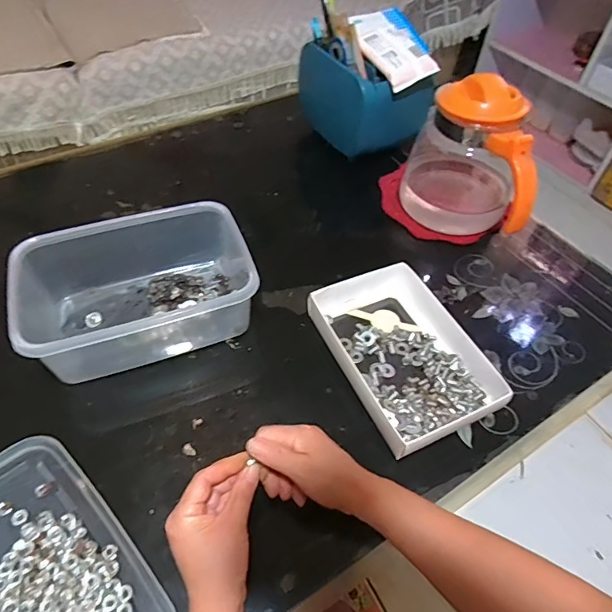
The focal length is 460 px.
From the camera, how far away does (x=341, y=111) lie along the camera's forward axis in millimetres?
706

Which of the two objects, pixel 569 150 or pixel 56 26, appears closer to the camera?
pixel 56 26

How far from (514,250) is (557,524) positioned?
568mm

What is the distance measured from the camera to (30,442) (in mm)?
448

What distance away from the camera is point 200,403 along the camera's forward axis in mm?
495

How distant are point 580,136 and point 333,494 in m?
1.648

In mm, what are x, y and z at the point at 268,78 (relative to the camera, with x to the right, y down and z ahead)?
(-105, -641, 1285)

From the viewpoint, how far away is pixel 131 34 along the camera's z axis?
1.180 meters

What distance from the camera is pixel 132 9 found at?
1.261 meters

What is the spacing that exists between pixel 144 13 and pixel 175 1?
0.098 metres

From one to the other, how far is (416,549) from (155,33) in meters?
1.292

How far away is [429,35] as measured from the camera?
4.727 ft

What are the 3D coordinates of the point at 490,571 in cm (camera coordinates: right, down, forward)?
(14.2, 20.4, 35.1)

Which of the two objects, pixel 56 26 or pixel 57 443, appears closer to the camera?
pixel 57 443

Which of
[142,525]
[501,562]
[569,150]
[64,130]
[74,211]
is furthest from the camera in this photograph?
[569,150]

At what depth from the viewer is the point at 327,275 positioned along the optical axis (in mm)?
858

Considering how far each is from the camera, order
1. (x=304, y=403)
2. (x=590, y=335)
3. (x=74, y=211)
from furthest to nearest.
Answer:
(x=74, y=211) → (x=590, y=335) → (x=304, y=403)

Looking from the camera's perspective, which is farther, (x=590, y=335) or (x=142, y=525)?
(x=590, y=335)

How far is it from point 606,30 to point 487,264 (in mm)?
1121

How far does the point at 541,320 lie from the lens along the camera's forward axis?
0.578 metres

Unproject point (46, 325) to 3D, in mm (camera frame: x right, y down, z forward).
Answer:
(-293, 22, 515)

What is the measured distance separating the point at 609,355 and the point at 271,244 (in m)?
0.563

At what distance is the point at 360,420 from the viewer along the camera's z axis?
48.2 cm
